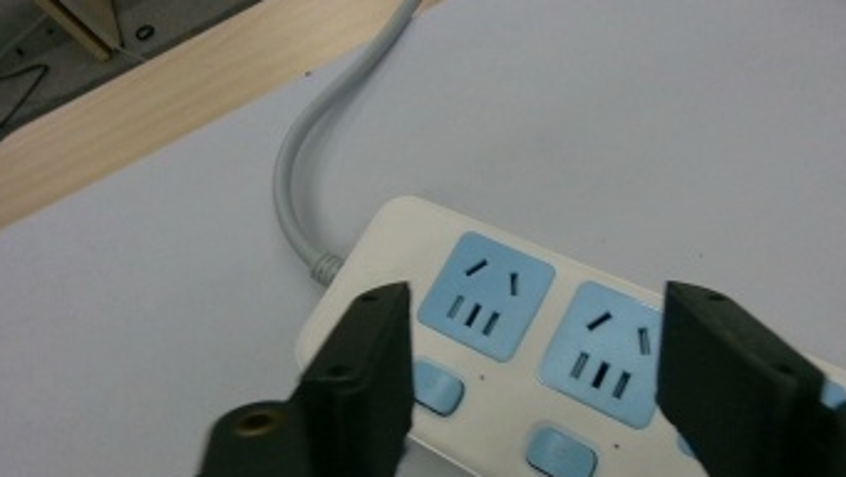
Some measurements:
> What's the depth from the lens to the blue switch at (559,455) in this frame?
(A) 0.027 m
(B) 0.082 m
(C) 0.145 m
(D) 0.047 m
(C) 0.145 m
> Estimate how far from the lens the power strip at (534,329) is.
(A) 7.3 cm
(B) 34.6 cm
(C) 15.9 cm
(C) 15.9 cm
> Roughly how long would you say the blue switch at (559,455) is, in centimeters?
1.8 cm.
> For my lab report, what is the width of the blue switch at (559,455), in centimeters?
1.1 cm.
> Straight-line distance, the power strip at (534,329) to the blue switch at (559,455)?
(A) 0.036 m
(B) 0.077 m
(A) 0.036 m
